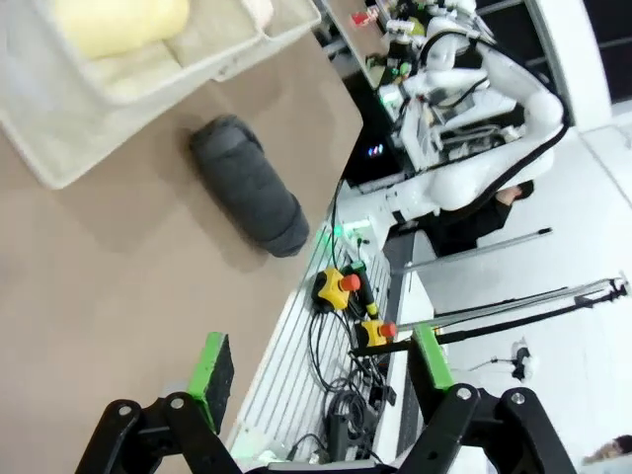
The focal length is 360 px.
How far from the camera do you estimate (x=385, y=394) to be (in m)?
0.94

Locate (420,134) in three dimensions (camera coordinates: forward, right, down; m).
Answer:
(2.447, 0.763, -0.786)

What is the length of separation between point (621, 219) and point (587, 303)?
2833mm

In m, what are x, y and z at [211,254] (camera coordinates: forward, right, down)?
(0.427, -0.127, 0.014)

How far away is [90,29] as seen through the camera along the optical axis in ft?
0.88

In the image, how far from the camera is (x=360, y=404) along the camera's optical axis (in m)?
0.85

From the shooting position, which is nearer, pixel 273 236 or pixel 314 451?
pixel 273 236

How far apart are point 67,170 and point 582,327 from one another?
2.86m

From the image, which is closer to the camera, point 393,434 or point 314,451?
point 314,451

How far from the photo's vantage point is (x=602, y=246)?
231.9 centimetres

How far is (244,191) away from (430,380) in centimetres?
35.4

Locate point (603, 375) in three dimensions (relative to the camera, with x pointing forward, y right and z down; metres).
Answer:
(1.700, 1.921, 0.885)

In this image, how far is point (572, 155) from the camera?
10.553ft

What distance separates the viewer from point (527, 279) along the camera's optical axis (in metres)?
2.58

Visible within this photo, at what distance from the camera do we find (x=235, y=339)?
16.64 inches

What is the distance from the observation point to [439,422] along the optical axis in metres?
0.09

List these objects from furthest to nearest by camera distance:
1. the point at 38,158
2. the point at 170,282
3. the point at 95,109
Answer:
the point at 170,282 > the point at 38,158 > the point at 95,109

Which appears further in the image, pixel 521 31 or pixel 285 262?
pixel 521 31

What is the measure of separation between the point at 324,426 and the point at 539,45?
462.5 centimetres

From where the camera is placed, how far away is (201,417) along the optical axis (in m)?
0.10

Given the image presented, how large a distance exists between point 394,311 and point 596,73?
424.4 centimetres

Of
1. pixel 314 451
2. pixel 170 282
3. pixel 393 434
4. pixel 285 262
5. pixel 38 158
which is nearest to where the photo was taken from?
pixel 38 158

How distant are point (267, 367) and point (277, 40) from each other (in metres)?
0.57
